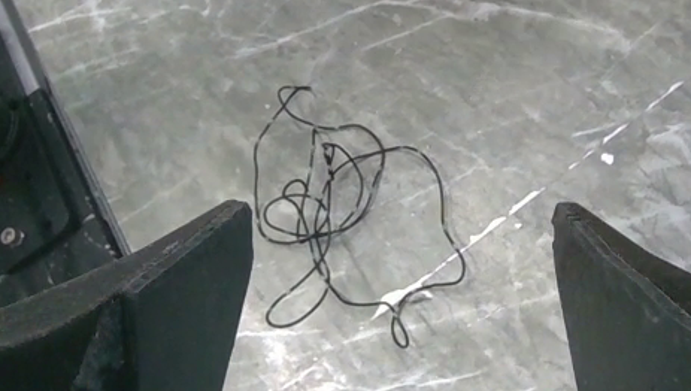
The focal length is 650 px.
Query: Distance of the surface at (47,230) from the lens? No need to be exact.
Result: It's about 17 inches away.
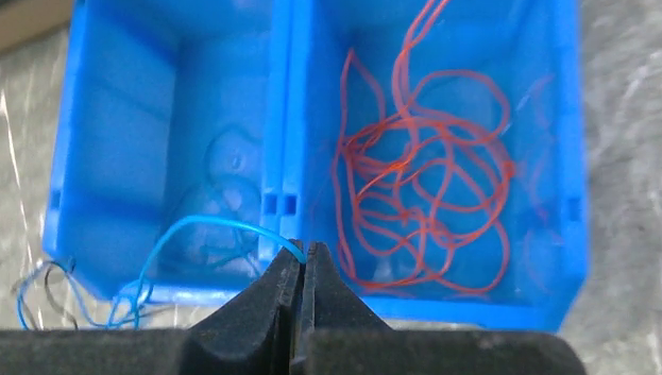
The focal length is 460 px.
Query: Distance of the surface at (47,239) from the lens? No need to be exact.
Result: It's about 11 inches away.
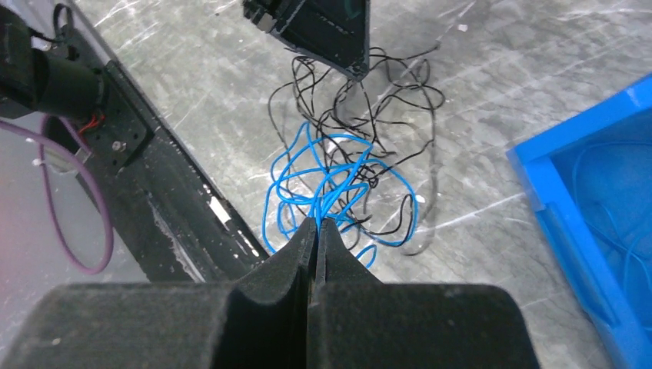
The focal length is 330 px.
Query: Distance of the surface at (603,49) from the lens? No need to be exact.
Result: It's about 9 inches away.
